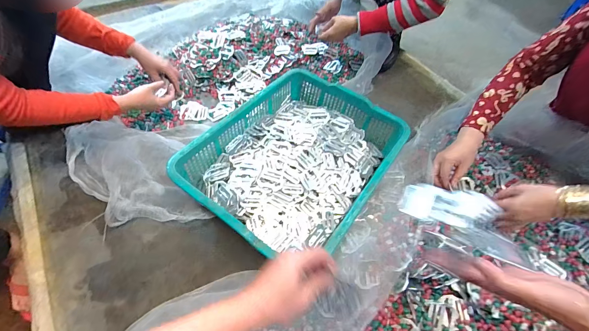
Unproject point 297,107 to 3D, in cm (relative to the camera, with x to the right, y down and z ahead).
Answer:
(0.7, -16.6, 79.7)

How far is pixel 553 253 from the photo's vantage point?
650mm

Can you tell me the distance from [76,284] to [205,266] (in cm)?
23.4

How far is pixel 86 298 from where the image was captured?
1.680 feet

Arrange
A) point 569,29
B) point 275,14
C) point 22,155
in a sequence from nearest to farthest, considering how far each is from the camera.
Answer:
point 569,29 < point 22,155 < point 275,14

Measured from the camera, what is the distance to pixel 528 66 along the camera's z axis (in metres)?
0.677

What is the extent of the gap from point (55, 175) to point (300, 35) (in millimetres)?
957

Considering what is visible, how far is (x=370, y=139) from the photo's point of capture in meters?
0.787

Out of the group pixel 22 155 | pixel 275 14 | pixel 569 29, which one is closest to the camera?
pixel 569 29

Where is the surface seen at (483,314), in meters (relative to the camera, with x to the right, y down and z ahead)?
(0.350, 0.276, 0.513)

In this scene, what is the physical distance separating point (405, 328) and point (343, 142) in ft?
1.389

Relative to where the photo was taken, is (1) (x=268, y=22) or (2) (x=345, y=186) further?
(1) (x=268, y=22)

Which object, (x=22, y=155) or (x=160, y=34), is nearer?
(x=22, y=155)

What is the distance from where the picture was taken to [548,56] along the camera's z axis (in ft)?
2.139

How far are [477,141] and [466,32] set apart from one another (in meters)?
1.233

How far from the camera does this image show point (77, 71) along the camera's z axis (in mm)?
897

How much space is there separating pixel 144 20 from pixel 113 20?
0.110 metres

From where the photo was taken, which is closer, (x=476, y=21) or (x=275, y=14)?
(x=275, y=14)

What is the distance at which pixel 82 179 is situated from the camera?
0.608 m

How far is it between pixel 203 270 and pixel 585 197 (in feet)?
2.440

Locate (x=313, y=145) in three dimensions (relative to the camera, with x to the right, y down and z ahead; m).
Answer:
(0.046, -0.050, 0.686)

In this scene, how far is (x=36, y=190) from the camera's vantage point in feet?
2.142

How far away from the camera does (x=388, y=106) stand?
3.034 feet
